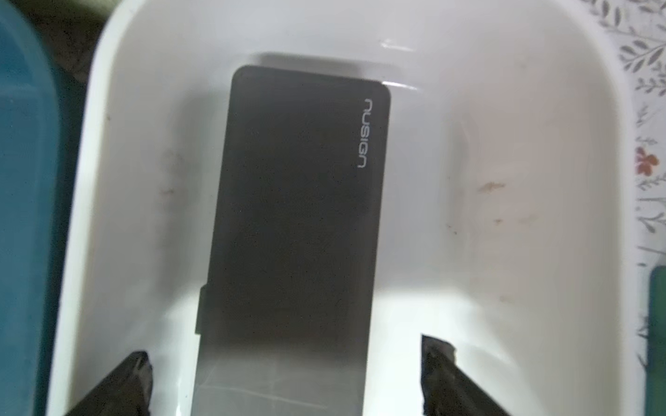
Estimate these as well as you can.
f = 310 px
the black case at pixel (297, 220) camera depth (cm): 12.9
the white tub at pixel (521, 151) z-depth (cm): 14.0
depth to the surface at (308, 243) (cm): 13.0
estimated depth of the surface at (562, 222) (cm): 12.4
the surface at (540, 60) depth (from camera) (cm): 12.2
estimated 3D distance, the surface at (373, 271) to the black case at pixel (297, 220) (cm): 3.7
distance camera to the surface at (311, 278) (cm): 13.0
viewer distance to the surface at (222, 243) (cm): 12.2
